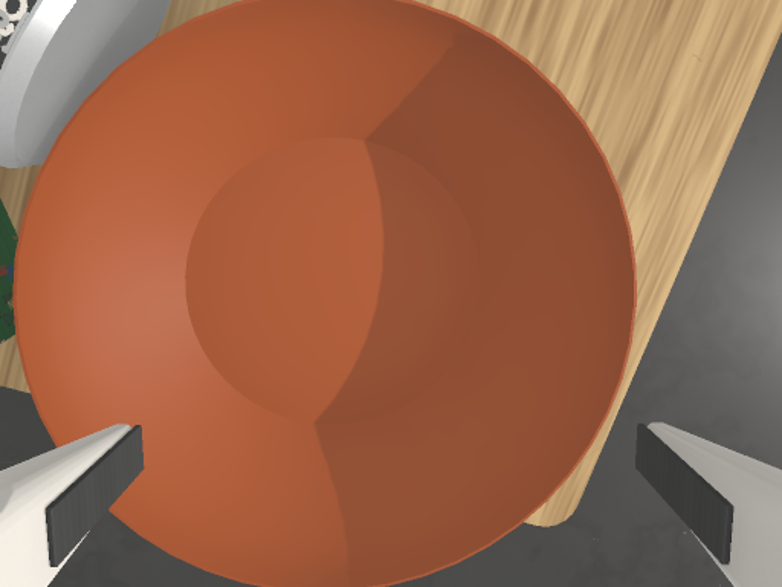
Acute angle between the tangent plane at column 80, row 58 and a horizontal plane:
90 degrees
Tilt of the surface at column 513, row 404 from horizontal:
46 degrees
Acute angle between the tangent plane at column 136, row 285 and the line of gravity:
48 degrees
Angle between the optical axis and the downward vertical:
15 degrees
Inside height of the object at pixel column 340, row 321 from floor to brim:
5 centimetres
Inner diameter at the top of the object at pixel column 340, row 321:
19 centimetres
